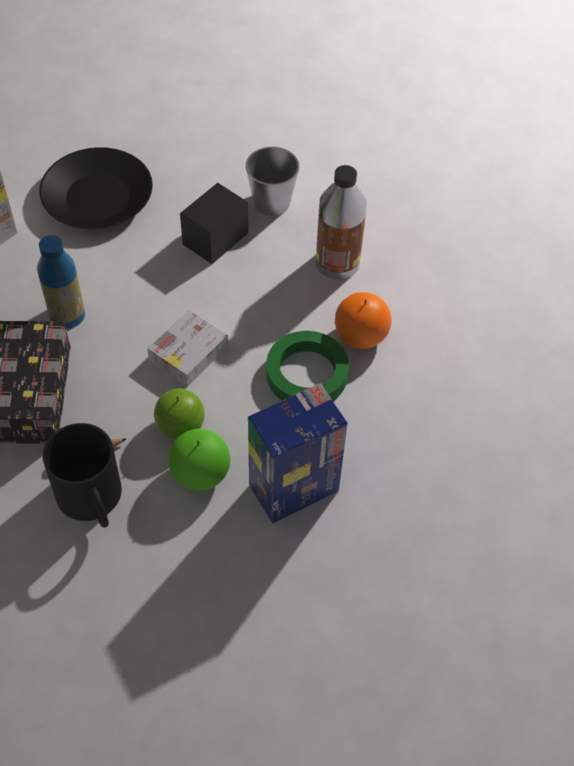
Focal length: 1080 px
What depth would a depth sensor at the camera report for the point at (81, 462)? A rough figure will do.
1.4 meters.
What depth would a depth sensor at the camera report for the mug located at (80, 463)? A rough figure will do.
1.4 meters.
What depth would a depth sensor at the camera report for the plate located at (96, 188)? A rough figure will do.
1.6 meters.
